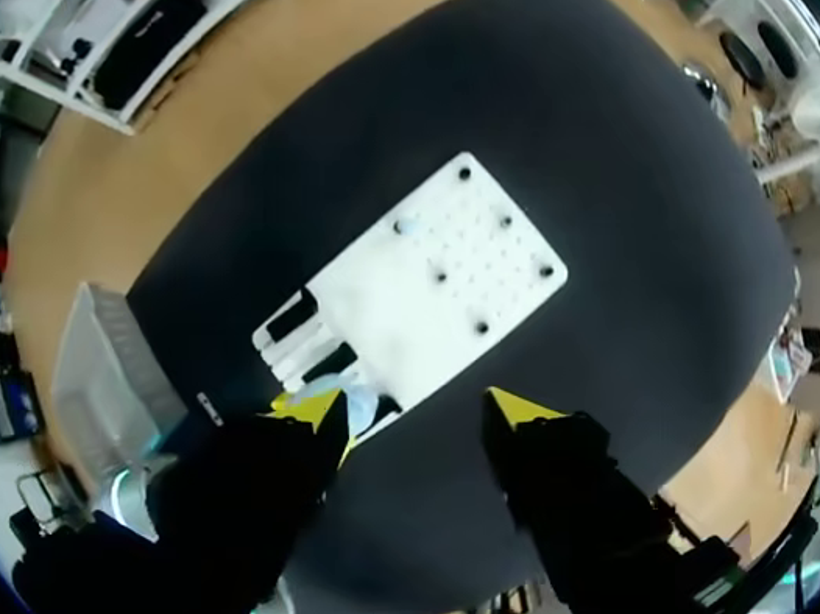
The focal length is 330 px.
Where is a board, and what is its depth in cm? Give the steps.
Location: (418, 285)
Opposite edges: (353, 241), (463, 368)
Span in the image = sqrt((463 - 353)^2 + (368 - 241)^2) = 168 px
True span ≈ 16.3 cm
Distance = focal length * true span / span in the image = 330 * 16.3 / 168 = 32.0 cm
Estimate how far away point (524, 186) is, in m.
0.319
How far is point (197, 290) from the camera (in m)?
0.331
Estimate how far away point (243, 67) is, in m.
1.171
